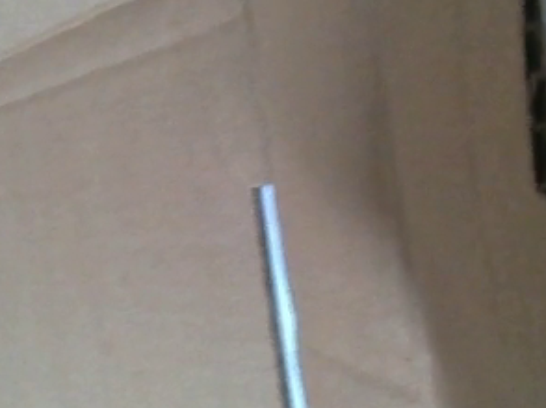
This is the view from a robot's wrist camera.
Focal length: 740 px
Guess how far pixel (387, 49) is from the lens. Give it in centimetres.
12.6 cm.
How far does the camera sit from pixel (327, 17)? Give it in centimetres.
13.6 cm.
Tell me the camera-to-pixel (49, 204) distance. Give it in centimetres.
21.5 cm.
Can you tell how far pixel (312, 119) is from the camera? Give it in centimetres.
14.1 cm.
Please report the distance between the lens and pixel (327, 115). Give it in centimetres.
13.9 cm.
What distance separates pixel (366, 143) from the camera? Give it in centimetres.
13.3 cm.
